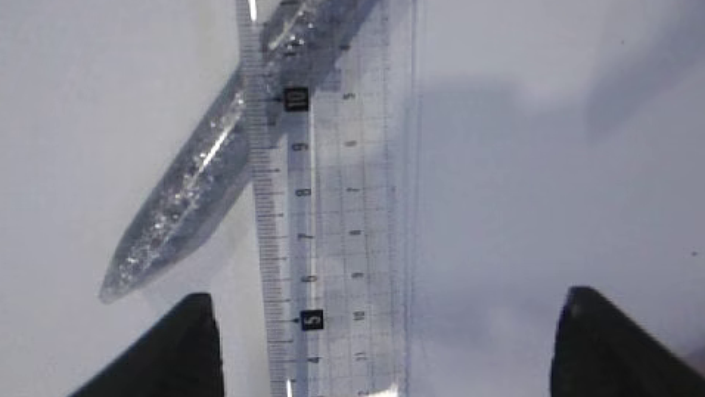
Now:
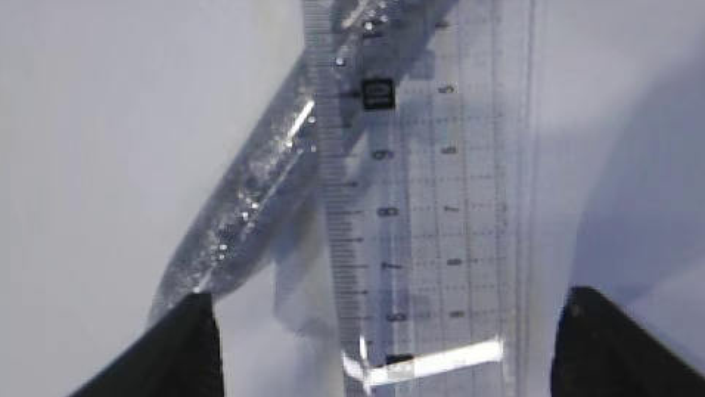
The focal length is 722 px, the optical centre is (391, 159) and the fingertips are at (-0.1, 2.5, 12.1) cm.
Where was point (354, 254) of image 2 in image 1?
[276, 227]
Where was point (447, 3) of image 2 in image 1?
[349, 32]
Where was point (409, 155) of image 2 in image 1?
[320, 148]
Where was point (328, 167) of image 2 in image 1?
[256, 156]
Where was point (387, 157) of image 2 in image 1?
[303, 149]
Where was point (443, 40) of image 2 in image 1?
[346, 59]
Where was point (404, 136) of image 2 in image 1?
[316, 132]
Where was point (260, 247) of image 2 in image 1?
[199, 223]
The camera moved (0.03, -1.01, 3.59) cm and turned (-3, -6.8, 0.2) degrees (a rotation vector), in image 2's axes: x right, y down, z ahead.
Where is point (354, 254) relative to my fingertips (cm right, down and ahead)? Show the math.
Match in image 1: (276, 227)
Lens distortion: small
Without the rotation = (276, 227) rotated by (3, 6.8, -0.2) degrees = (363, 189)
Parallax in y = 189 - 254 = -65 px
Pixels from centre = 189 - 159 = 30 px
Depth = (focal length × move down - pixels from centre × move ahead) / parallax = (722 × (-1.01) - 30 × 3.59) / (-65) = (-729.22 - 107.7) / (-65) = -836.92 / (-65) = 12.9 cm
Right of the camera = (x - centre x) × depth / focal length = (354 - 391) × 12.9 / 722 = -0.7 cm
Down from the camera = (y - centre y) × depth / focal length = (254 - 159) × 12.9 / 722 = 1.7 cm
Offset = (right, down, depth) - fingertips = (-0.7, 1.7, 12.9) - (-0.1, 2.5, 12.1) = (-0.6, -0.8, 0.8) cm
Between the fingers? maybe
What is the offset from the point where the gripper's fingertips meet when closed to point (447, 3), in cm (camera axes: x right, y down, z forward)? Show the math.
Match in image 1: (349, 32)
Lens distortion: small, but the point shifts too little to triangulate reliably
Estimated depth ≈ 11.3 cm
Right of the camera = (x - centre x) × depth / focal length = (447 - 391) × 11.3 / 722 = 0.9 cm
Down from the camera = (y - centre y) × depth / focal length = (3 - 159) × 11.3 / 722 = -2.4 cm
Offset = (right, down, depth) - fingertips = (0.9, -2.4, 11.3) - (-0.1, 2.5, 12.1) = (1.0, -4.9, -0.8) cm
Between the fingers? no
